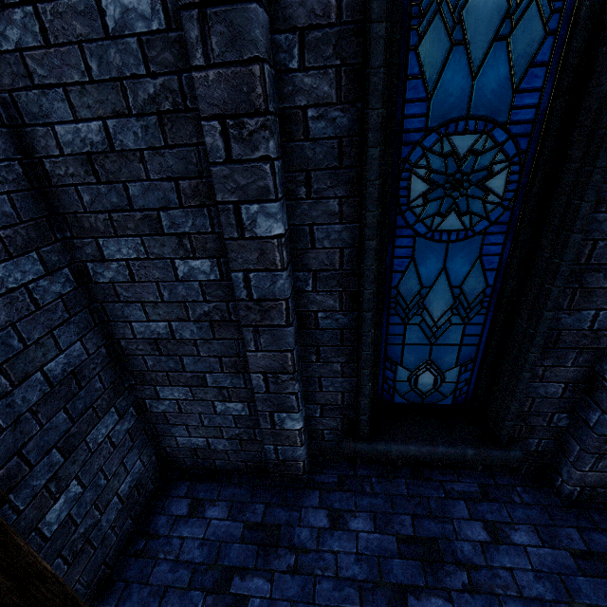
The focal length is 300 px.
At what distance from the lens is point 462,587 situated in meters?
2.55

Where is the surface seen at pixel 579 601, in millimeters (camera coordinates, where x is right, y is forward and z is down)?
(2212, 2428, 2386)

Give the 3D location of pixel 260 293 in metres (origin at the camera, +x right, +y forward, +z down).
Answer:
(-0.33, 2.32, -0.08)

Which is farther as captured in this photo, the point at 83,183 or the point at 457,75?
the point at 83,183

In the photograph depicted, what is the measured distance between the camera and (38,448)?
2.13m

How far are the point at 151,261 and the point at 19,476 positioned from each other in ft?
5.46

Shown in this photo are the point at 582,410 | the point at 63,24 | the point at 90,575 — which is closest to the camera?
the point at 63,24

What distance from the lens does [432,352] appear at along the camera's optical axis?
9.86 feet

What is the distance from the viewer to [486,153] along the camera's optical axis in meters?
2.16

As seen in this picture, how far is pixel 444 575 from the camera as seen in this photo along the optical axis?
8.63 ft

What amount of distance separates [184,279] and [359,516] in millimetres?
2881

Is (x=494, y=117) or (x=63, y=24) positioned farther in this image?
(x=494, y=117)

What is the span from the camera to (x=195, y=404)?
3.09 metres

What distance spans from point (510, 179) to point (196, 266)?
2424mm

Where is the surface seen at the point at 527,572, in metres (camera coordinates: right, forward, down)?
(1.93, 2.61, 2.31)

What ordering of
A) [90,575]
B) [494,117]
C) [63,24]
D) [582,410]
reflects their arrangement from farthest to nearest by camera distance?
[582,410] > [90,575] > [494,117] > [63,24]

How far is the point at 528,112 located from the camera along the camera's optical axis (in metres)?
2.02

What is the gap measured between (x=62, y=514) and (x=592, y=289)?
14.3ft

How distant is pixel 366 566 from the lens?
8.92 ft

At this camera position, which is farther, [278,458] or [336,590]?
[278,458]

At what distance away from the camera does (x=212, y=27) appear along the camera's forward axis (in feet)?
5.21

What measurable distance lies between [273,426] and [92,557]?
1817 millimetres

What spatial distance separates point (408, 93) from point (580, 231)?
1469 mm
